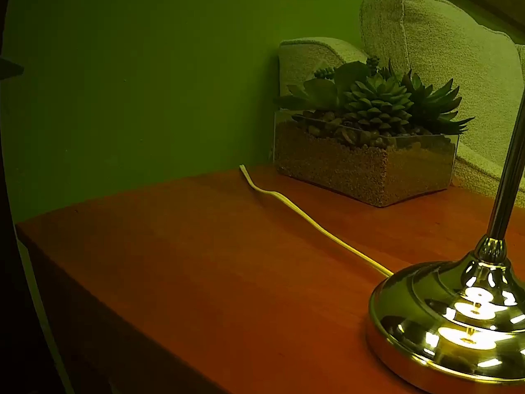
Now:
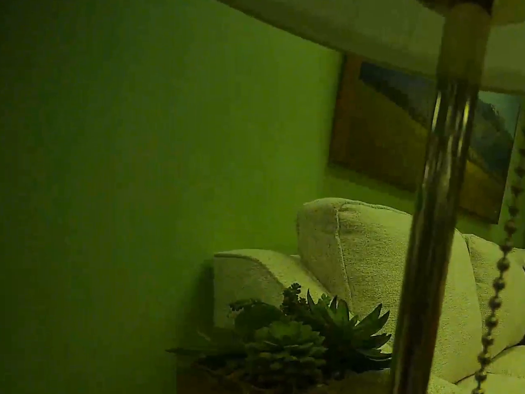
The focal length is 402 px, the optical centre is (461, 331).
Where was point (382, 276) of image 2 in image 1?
[442, 67]
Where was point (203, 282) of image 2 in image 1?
[270, 73]
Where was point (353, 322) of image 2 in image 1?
[428, 91]
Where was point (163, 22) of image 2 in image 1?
out of view
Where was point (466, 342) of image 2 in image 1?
hidden
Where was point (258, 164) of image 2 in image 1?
out of view
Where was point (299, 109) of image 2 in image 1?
out of view
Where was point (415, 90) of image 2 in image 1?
out of view
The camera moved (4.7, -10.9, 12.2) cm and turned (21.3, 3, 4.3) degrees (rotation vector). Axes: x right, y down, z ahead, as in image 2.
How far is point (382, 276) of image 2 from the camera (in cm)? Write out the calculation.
Same point in image 1: (442, 67)
Lens distortion: too large to triangulate
Depth ~ 82.6 cm
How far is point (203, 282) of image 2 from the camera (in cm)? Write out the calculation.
Same point in image 1: (270, 73)
Lens distortion: too large to triangulate
Depth ~ 79.1 cm
